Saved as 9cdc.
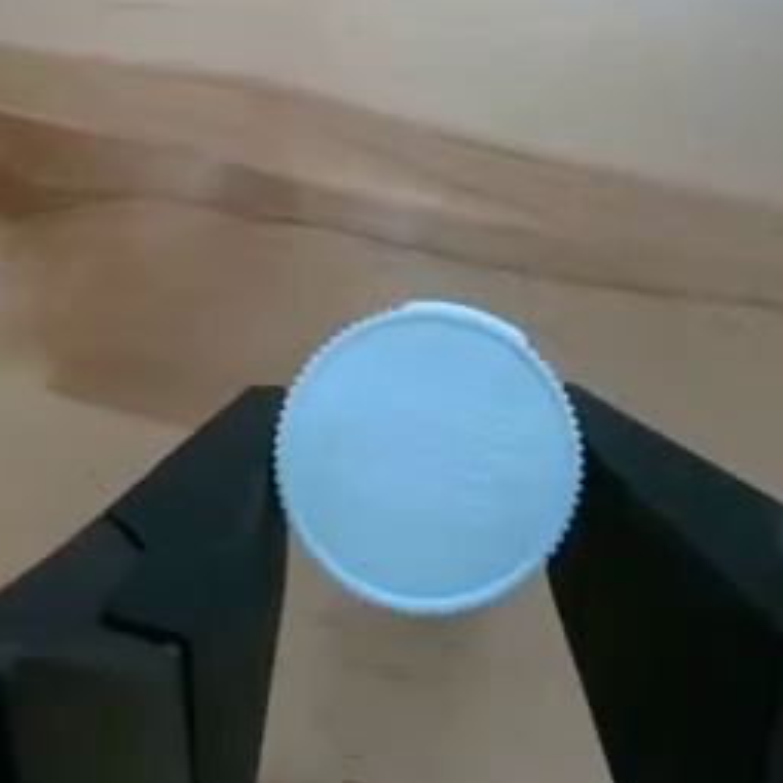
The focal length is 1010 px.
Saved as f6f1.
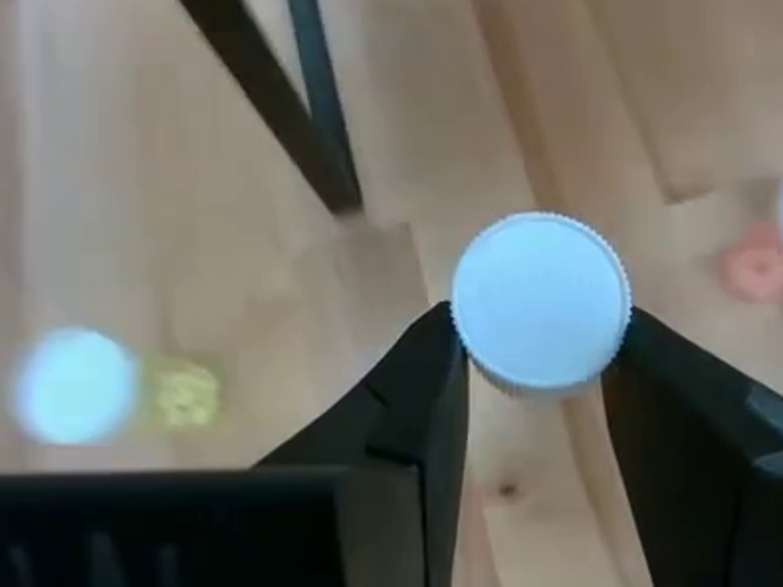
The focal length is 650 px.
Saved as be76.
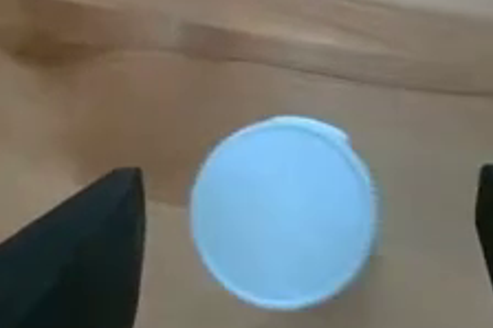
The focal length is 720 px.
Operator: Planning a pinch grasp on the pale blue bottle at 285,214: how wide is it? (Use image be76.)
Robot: That'd be about 27mm.
